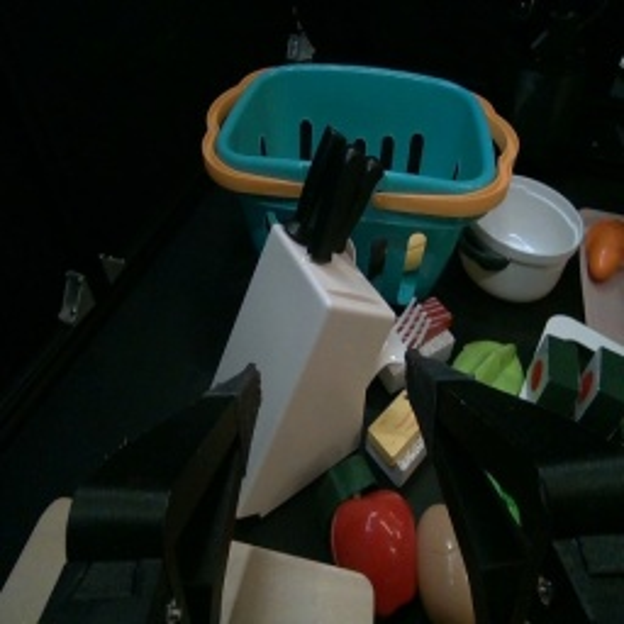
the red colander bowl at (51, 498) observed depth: no red colander bowl visible
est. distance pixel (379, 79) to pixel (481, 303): 19.3 centimetres
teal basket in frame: yes
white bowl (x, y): (522, 232)
